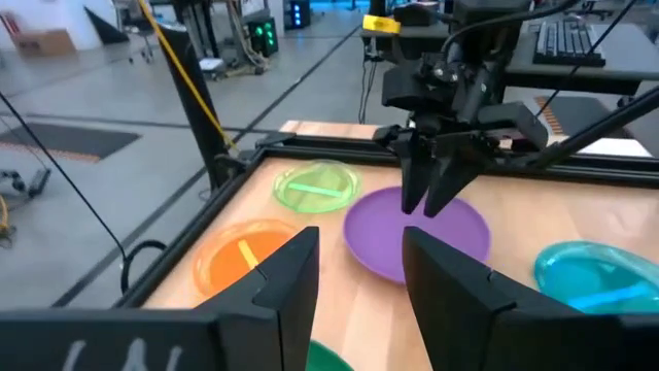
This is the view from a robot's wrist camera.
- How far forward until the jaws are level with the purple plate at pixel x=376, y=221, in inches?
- around 14.5 in
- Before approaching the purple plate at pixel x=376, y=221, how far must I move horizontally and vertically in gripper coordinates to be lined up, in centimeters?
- right by 5.5 cm, then down by 16.5 cm
